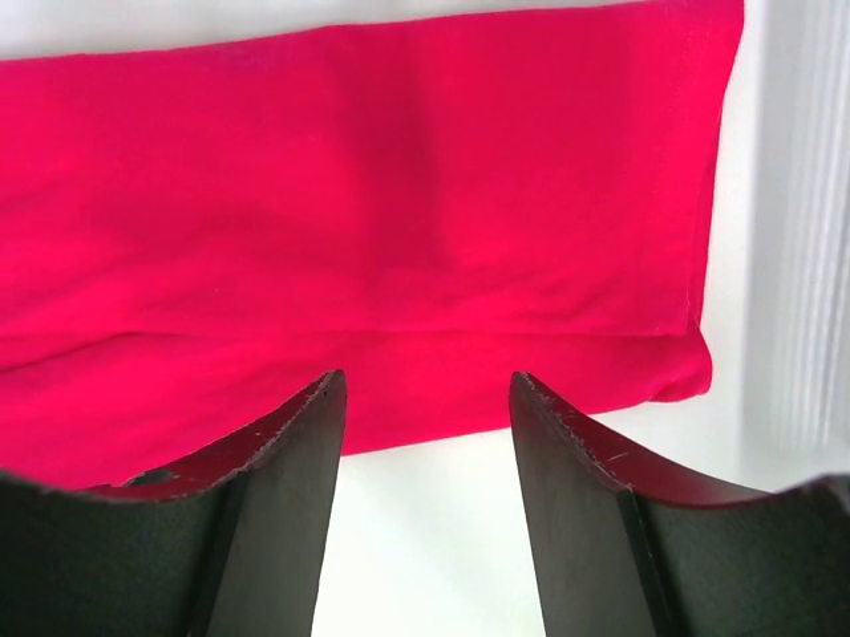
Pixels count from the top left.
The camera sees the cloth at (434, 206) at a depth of two hundred thirty-seven millimetres.
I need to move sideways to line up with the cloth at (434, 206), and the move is three millimetres right.
